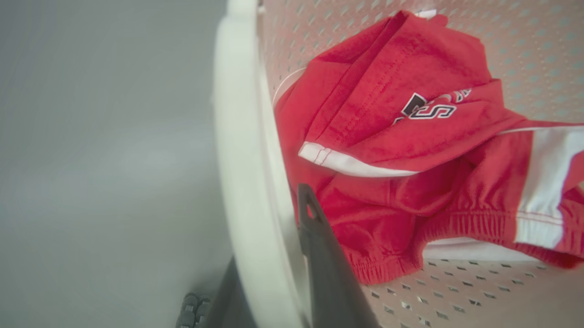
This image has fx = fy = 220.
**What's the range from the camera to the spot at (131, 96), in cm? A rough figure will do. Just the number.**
32

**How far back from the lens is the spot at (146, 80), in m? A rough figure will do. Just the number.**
0.32

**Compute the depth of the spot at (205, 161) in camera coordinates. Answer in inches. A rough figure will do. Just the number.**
14

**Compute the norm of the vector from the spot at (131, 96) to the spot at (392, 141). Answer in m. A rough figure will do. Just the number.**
0.36

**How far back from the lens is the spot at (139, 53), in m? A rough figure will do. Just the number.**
0.31

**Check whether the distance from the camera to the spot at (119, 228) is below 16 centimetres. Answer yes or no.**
no

